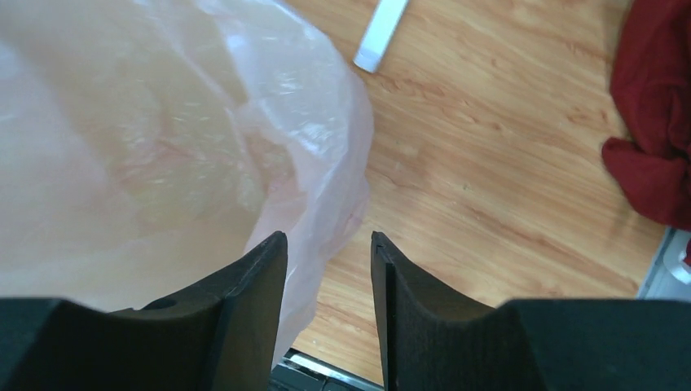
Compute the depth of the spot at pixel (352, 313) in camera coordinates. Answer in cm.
45.2 centimetres or so.
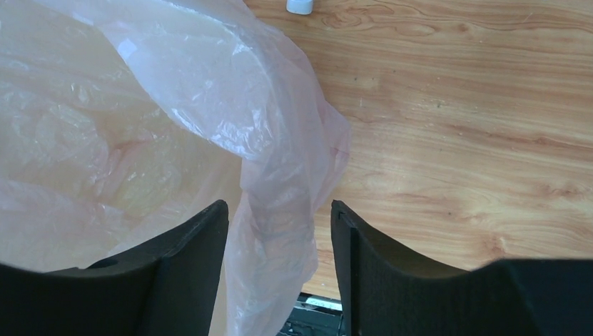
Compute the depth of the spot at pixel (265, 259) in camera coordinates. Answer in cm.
16.5 centimetres or so.
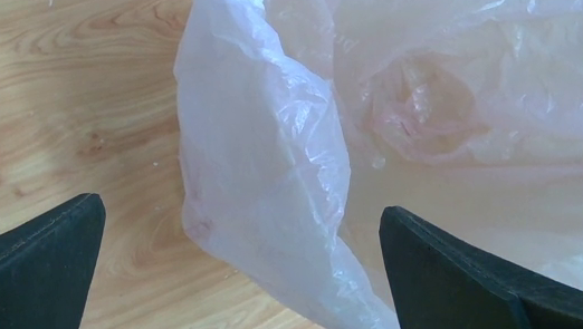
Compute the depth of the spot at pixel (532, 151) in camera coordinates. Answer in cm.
32.0 centimetres or so.
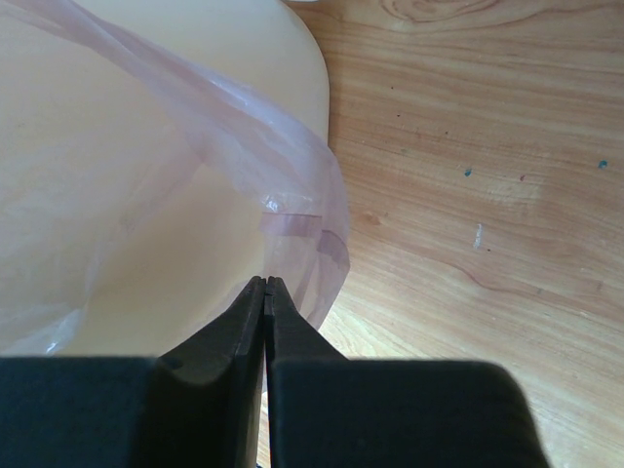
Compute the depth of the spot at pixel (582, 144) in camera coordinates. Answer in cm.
15.6 centimetres or so.
